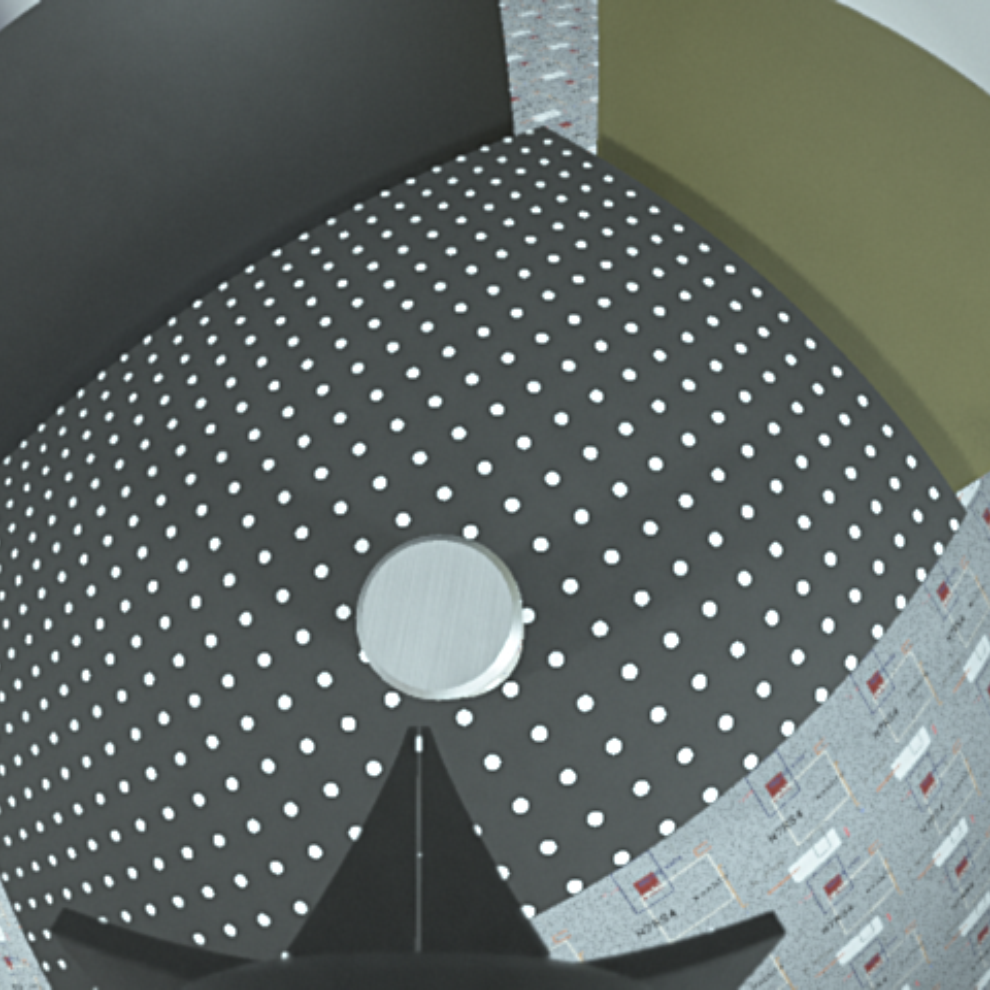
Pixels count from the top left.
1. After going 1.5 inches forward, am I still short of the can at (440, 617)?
Yes
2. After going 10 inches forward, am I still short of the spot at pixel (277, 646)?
No
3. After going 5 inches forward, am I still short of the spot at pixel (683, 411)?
Yes
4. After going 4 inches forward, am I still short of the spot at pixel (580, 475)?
Yes
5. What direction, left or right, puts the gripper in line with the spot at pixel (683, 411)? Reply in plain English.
Compared with the jaws, the spot at pixel (683, 411) is off to the right.
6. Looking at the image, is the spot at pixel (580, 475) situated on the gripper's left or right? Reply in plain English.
Measured against the claw, the spot at pixel (580, 475) lies right.
